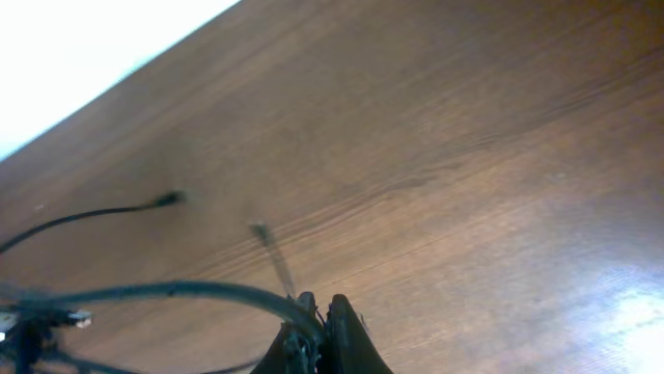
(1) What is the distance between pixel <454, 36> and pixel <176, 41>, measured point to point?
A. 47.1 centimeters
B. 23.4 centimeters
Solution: A.
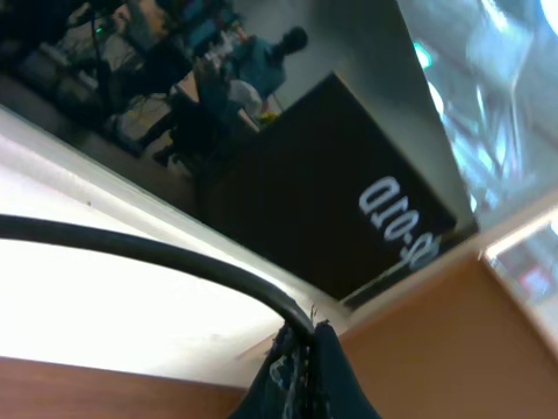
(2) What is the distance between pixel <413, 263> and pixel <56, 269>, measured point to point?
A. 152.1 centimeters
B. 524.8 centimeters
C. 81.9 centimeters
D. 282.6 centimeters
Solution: C.
